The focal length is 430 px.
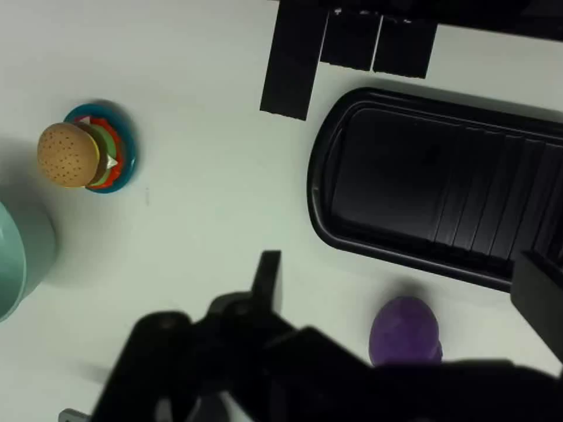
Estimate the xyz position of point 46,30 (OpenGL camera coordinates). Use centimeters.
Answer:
(-26.2, 20.2, -50.2)

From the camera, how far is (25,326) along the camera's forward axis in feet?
1.94

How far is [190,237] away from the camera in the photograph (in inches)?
19.60

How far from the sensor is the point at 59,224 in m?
0.55

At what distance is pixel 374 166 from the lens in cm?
41.8

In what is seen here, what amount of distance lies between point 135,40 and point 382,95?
272mm

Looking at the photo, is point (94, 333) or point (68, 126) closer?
point (68, 126)

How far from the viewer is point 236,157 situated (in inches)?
18.33

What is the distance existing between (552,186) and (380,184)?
6.06 inches

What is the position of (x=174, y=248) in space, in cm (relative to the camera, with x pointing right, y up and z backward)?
(-12.3, -4.3, -50.6)

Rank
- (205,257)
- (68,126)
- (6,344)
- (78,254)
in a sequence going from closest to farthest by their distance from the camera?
(68,126) < (205,257) < (78,254) < (6,344)

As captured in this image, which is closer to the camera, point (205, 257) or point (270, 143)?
point (270, 143)

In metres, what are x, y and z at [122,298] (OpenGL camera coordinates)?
(-0.193, -0.107, -0.540)

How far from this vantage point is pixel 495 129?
1.240ft

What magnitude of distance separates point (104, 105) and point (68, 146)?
0.08m

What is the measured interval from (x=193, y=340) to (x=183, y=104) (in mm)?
398

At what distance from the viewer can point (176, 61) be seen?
0.47 m

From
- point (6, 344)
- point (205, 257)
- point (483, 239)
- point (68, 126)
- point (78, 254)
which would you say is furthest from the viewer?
point (6, 344)

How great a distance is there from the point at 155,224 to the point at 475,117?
36.0 cm

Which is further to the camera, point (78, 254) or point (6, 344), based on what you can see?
point (6, 344)

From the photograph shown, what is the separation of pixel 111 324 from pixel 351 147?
0.37 m

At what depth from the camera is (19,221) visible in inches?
18.35

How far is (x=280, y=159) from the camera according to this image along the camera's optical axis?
17.77 inches
